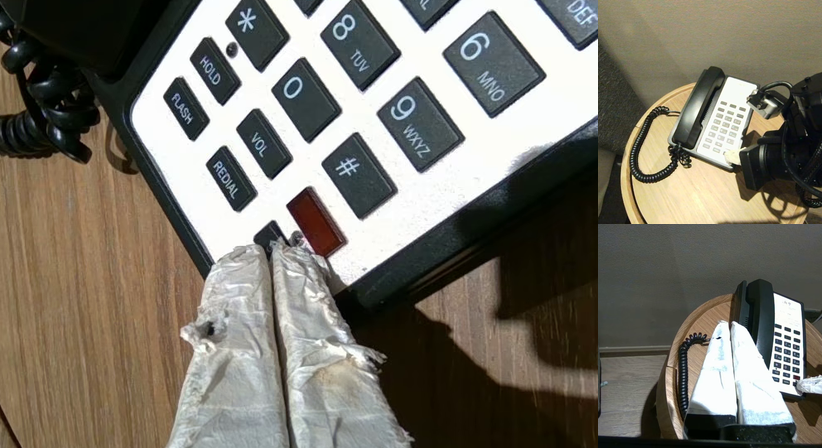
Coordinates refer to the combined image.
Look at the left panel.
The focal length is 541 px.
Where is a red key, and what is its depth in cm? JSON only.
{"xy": [316, 221], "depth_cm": 11.8}
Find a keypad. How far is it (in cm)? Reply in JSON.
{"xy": [352, 85], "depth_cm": 10.8}
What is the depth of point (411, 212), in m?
0.105
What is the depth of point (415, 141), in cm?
10.1
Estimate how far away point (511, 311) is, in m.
0.131
